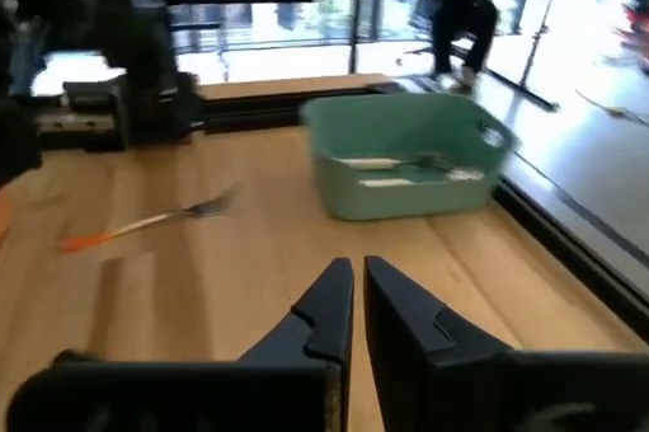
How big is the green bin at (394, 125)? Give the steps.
True size ≈ 20.1 cm
Edge pixels: (313, 161), (512, 147)
Size in the image = √((512 − 313)² + (161 − 147)²) = 199 px
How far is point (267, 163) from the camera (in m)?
0.509
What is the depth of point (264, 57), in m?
3.180
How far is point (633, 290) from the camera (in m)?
0.336
